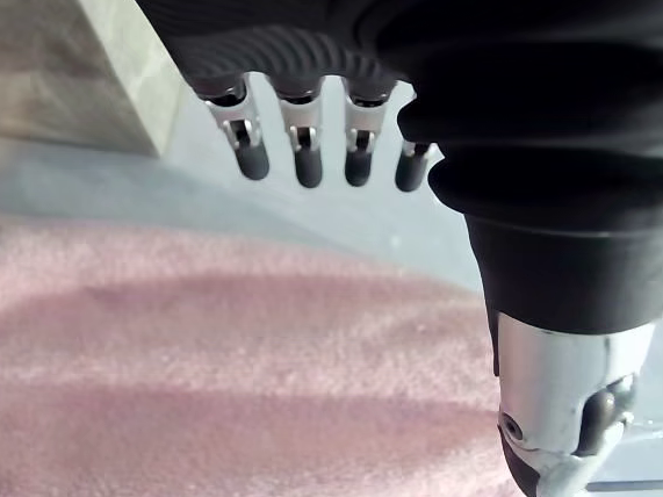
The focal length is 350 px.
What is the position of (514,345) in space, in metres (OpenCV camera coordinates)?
(0.034, 0.018, 0.064)

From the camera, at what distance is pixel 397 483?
0.481ft

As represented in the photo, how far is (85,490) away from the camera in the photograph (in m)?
0.13

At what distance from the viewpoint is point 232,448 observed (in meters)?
0.14

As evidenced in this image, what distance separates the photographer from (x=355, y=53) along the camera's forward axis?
0.07 m

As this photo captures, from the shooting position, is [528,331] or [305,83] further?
[305,83]

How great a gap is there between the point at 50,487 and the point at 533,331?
17.0 cm

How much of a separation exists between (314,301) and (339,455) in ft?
0.23

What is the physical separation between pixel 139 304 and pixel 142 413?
0.05m

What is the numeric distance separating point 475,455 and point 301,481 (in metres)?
0.08

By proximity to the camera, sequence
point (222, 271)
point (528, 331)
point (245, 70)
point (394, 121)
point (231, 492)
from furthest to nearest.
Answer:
1. point (394, 121)
2. point (222, 271)
3. point (231, 492)
4. point (245, 70)
5. point (528, 331)

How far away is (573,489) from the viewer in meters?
0.08

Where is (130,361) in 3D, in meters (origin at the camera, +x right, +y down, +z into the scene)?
(-0.087, 0.050, 0.154)

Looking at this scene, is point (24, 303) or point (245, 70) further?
point (24, 303)

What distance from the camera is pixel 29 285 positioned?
0.16m

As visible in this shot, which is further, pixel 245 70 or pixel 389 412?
pixel 389 412

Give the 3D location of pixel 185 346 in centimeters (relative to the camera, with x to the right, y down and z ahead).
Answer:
(-6.6, 4.5, 16.0)

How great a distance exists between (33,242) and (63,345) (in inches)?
1.92

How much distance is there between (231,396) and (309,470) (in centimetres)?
4.5

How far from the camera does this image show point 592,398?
60mm

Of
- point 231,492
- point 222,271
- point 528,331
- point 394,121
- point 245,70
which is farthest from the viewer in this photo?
point 394,121

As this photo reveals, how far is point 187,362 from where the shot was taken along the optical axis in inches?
6.19

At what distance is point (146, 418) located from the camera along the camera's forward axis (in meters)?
0.15
